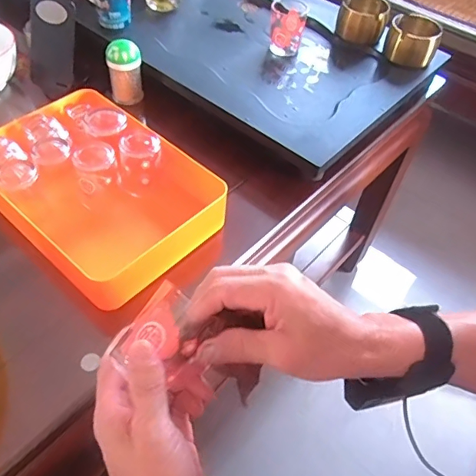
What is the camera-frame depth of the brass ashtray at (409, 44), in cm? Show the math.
Edge pixels: (421, 15), (403, 66)
True size parallel to the image plane ~ 8.5 cm
Apparent size = sqrt((421 - 403)**2 + (66 - 15)**2) = 54 px
Focal length ~ 480 px
Depth = focal length * true size / apparent size = 480 * 8.5 / 54 = 75.6 cm
